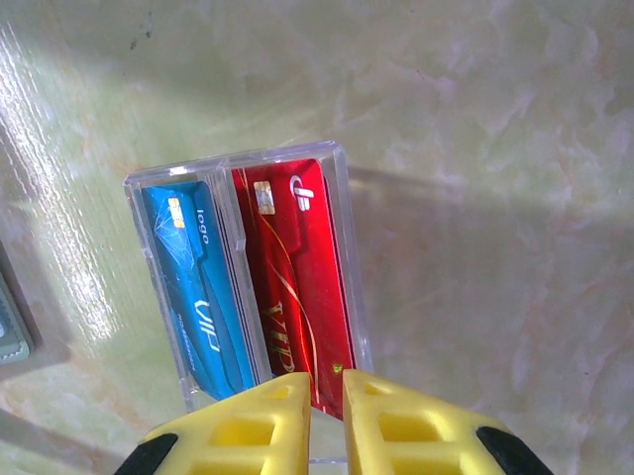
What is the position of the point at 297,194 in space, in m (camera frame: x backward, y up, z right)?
(-0.113, 0.013, -0.006)

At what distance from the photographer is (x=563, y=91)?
0.163 m

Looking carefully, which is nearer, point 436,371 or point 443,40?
point 443,40

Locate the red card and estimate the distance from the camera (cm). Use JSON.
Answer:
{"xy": [292, 287], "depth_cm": 12.6}

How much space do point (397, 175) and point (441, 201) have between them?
23 millimetres

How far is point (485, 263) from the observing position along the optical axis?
0.587 feet

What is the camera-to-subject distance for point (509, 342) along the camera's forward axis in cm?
18.9

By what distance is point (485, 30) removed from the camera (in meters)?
0.156

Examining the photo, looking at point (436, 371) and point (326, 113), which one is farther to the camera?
point (436, 371)

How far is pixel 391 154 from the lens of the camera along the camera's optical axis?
165 mm

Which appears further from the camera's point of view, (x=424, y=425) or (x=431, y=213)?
(x=431, y=213)

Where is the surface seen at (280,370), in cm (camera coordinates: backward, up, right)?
(-14.2, -4.9, -1.4)

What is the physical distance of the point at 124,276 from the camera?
0.171 m

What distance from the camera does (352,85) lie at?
158 millimetres

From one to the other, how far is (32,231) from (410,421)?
173 millimetres

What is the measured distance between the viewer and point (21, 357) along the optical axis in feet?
0.574

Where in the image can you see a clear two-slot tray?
(342, 168)

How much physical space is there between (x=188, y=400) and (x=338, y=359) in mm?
102

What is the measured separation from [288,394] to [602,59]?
0.605 ft
